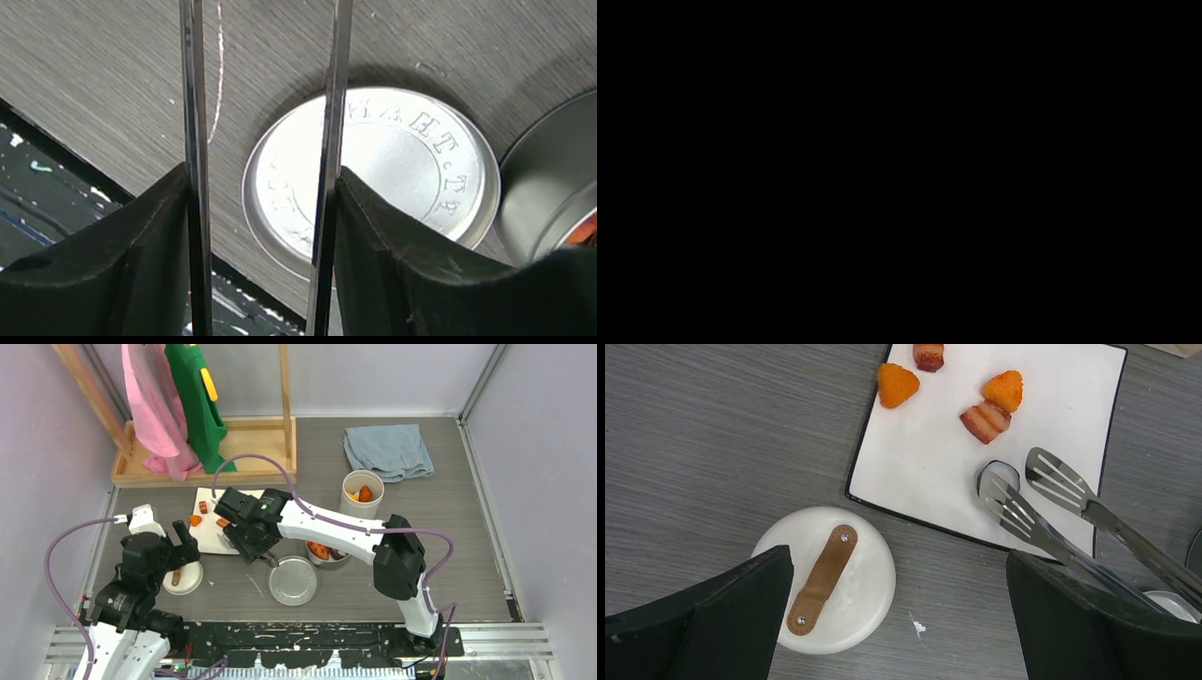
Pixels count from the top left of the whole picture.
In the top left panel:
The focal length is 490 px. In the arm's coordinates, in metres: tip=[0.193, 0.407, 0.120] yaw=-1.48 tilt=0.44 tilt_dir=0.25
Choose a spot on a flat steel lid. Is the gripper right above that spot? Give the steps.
Flat steel lid: at (402, 184)
Spot straight below the gripper: (282, 58)
Gap right in the image ≈ 0.067 m
Gap up in the image ≈ -0.072 m
Image right, in the arm's axes = (cos(yaw), sin(yaw)) = (cos(-1.48), sin(-1.48)) = (0.091, -0.996)
Image up, in the arm's axes = (-sin(yaw), cos(yaw)) = (0.996, 0.091)
Move = gap right × image right + gap up × image up = 0.067 × (0.091, -0.996) + (-0.072) × (0.996, 0.091) = (-0.066, -0.073) m
Goal = tip + move = (0.193, 0.407) + (-0.066, -0.073) = (0.127, 0.334) m
Distance to move = √((-0.066)² + (-0.073)²) = 0.098 m
Lined up (within 0.02 m)? 0.098 ≥ 0.02, so no
